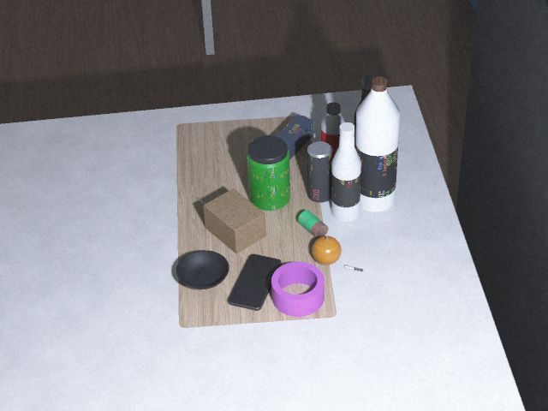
Point (436, 271) is how far from the camera? Say it as you would aloud. eight feet
Check whether the distance from the camera to the box @ (235, 220) is below 10 feet. (yes/no) yes
Answer this for the image: the bottle @ (346, 176) closer to the camera than point (470, 41)? (yes/no) yes
How far into the scene is the battery @ (312, 223), counting from the camera? Say it as you would aloud. eight feet
